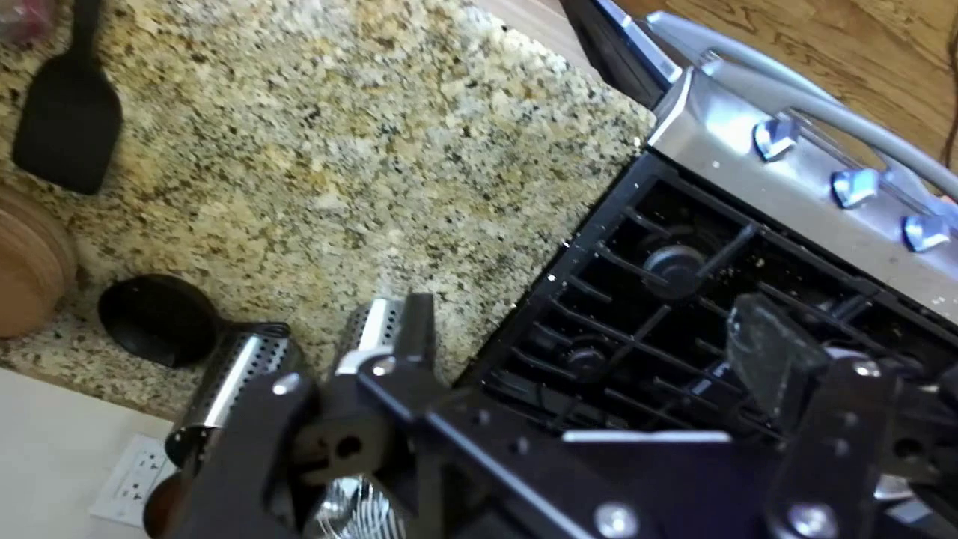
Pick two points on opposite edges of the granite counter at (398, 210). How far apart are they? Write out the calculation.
Real size ≈ 66.4 cm
Endpoints: (49, 210), (588, 210)
Size in the image = 588 − 49 = 539 px
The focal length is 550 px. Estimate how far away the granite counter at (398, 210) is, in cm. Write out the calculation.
Distance = focal length × real size / size in the image = 550 × 66.4 / 539 = 67.8 cm
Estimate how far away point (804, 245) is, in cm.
68.9
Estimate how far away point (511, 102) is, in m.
0.598
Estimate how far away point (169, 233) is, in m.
0.699
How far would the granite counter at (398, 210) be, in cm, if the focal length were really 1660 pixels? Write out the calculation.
Distance = focal length × real size / size in the image = 1660 × 66.4 / 539 = 204.5 cm
